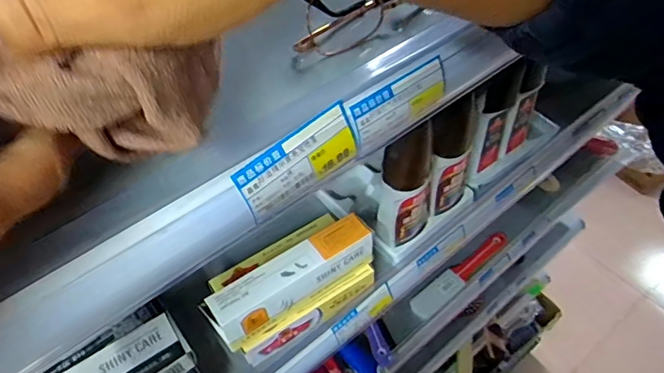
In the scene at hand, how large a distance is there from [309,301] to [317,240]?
0.172ft

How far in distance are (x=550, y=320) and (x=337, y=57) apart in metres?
1.291

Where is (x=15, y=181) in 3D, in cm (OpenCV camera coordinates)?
(-10.3, -0.1, 15.9)

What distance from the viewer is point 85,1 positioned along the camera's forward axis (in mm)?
141

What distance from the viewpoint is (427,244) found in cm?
48.4

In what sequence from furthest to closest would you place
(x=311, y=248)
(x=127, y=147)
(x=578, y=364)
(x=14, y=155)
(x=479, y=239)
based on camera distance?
(x=578, y=364) > (x=479, y=239) > (x=311, y=248) > (x=127, y=147) > (x=14, y=155)

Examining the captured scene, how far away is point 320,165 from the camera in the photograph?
0.256 m

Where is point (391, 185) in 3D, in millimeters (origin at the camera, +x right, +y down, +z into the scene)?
(50, -1, 411)

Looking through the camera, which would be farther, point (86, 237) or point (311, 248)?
point (311, 248)

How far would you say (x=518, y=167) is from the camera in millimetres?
539

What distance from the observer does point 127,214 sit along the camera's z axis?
220 millimetres

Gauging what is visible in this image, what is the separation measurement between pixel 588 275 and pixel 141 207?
1665 mm

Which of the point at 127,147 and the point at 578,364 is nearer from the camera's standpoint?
the point at 127,147

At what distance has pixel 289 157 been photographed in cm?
24.3

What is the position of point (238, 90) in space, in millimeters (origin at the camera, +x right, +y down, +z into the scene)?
(-50, -51, 259)

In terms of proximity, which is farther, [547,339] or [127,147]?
[547,339]

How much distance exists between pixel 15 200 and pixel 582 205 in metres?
1.630

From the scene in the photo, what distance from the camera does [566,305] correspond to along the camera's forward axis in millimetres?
1438

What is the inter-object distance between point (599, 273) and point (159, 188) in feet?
5.424

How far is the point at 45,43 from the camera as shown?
0.149m

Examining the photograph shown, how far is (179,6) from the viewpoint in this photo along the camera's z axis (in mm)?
145

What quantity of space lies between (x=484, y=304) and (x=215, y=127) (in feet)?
2.658

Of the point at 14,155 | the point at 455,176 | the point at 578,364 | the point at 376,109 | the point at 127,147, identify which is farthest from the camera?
the point at 578,364
